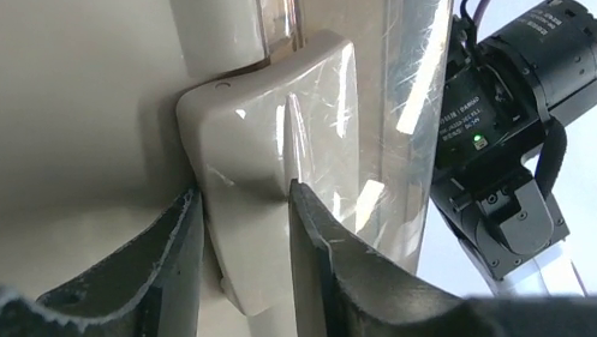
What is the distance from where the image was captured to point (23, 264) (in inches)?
4.88

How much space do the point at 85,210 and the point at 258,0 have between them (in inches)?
2.74

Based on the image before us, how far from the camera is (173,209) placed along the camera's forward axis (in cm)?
11.6

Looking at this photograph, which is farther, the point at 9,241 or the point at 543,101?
the point at 543,101

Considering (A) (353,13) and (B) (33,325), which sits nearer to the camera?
(B) (33,325)

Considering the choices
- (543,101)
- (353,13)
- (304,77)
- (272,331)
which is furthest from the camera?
(543,101)

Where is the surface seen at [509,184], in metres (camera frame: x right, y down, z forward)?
(0.127, 0.009, 0.326)

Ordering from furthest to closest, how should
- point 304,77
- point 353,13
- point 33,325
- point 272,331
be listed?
point 272,331 > point 353,13 > point 304,77 > point 33,325

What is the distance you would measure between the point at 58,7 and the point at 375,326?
0.297 feet

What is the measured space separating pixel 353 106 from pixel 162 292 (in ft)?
0.334

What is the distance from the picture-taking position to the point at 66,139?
0.116 m

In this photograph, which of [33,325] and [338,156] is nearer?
[33,325]

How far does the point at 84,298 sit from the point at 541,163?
0.316 meters

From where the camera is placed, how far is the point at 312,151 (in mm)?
155

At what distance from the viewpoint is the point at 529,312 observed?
0.117 feet

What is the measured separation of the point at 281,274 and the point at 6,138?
3.76 inches

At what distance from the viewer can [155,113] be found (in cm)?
12.9

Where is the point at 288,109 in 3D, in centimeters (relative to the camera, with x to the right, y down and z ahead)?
(-0.3, -1.6, 14.0)

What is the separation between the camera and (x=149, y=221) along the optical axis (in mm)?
144

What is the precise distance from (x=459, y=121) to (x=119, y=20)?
0.795ft

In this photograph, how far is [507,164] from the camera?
33.0cm

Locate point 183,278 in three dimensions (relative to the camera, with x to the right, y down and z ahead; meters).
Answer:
(-0.020, 0.018, 0.088)

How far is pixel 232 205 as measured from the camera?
14.3cm
